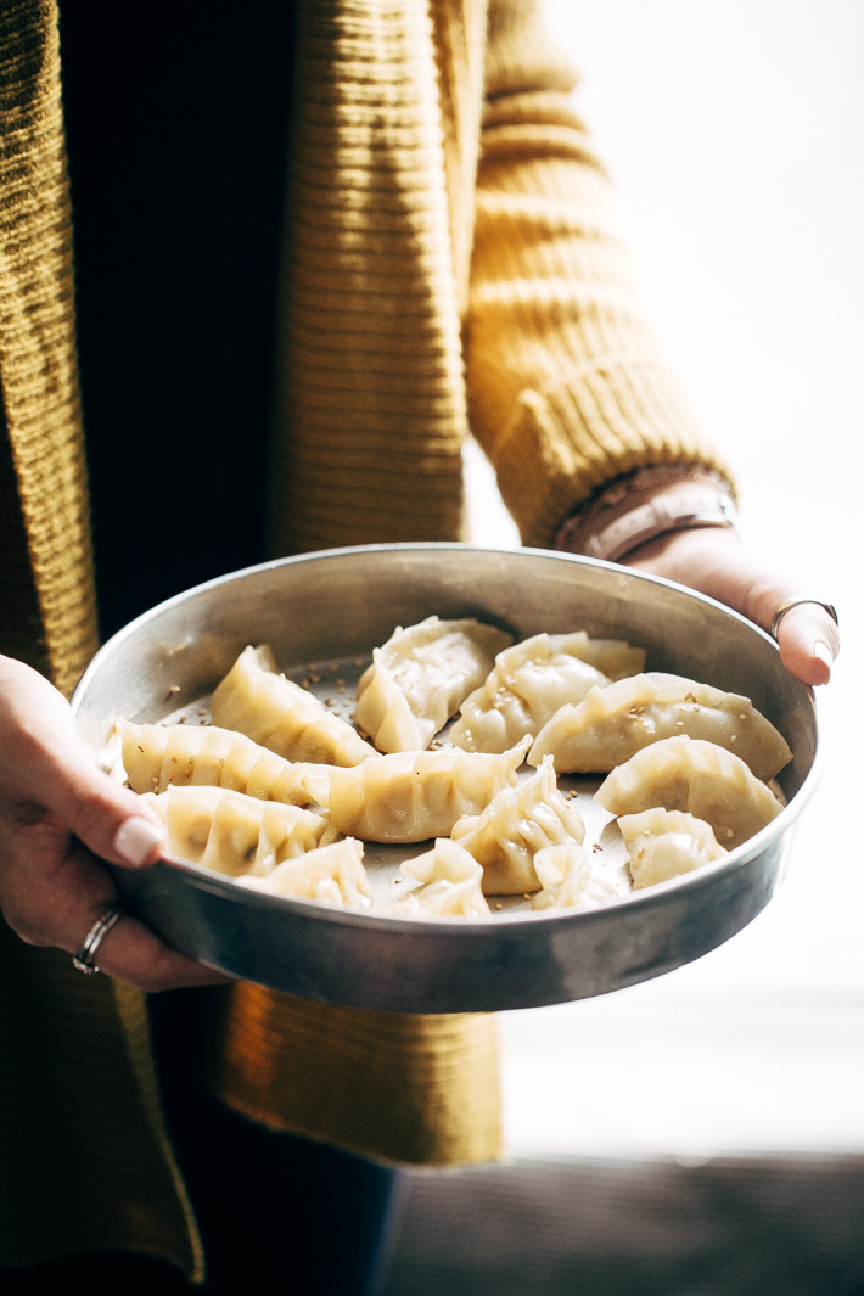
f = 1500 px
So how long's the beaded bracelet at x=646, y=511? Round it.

7 cm

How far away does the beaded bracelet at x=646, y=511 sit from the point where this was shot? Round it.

54 cm

